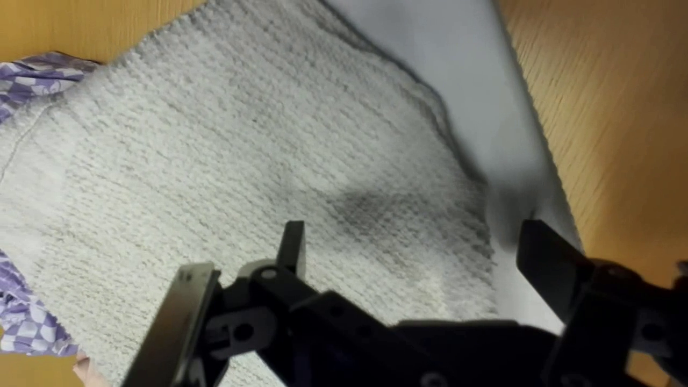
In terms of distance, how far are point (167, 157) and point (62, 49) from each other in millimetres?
246

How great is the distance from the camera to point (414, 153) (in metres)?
0.156

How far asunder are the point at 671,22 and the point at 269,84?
0.276 meters

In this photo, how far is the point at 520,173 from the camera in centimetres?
15.4

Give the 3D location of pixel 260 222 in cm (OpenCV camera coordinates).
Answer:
(-3.7, 1.3, 17.5)

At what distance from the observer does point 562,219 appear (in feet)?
0.523

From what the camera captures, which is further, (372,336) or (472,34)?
(472,34)

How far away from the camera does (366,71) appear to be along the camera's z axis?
0.491 ft

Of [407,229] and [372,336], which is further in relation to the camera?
[407,229]

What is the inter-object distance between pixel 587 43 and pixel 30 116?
336mm

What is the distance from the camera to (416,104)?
14.9 centimetres

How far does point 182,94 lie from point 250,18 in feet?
0.140

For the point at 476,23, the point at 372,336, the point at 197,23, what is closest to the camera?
the point at 372,336

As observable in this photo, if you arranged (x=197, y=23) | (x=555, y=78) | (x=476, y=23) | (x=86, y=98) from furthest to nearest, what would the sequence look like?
(x=555, y=78), (x=86, y=98), (x=197, y=23), (x=476, y=23)

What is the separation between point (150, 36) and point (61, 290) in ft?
0.494

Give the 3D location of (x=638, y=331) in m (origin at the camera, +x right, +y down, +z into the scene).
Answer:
(0.086, 0.040, 0.114)

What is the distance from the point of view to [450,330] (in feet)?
0.310

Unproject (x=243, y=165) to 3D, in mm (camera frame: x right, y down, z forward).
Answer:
(-43, -12, 167)

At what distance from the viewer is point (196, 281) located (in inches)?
4.25

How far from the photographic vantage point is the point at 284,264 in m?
0.124

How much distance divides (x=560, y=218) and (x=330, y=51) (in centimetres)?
11.3

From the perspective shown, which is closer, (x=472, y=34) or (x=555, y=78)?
(x=472, y=34)

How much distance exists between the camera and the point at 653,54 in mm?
269
